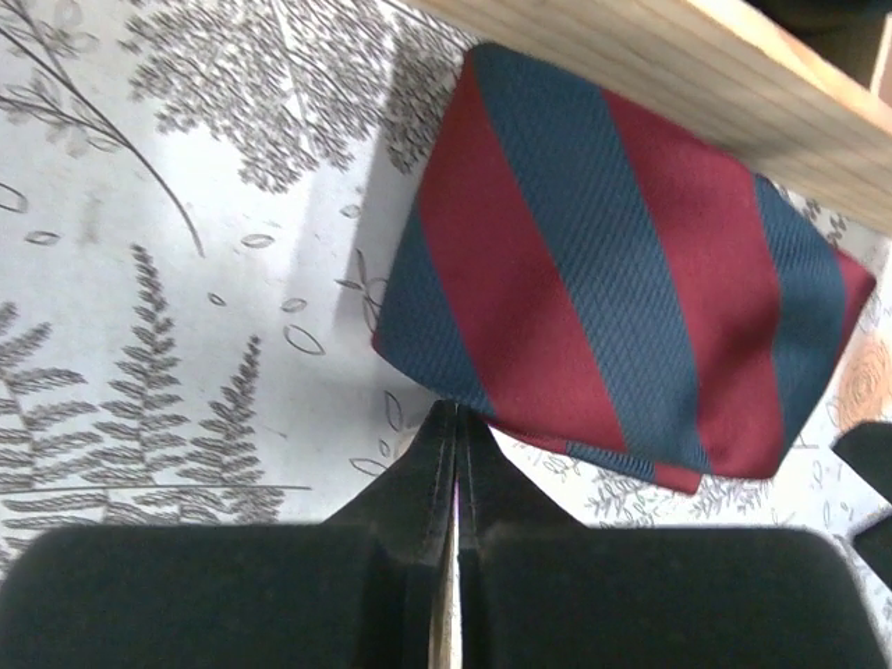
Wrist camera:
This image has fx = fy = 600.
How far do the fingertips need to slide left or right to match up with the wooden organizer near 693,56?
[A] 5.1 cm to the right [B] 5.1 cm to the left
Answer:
[A] 5.1 cm to the right
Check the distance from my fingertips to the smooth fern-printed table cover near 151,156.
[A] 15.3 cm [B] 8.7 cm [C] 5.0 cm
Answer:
[B] 8.7 cm
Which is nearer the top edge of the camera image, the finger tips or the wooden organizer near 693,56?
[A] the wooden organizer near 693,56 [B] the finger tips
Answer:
[A] the wooden organizer near 693,56
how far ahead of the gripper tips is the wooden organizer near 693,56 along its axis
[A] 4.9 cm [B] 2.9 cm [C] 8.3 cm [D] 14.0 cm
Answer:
[A] 4.9 cm
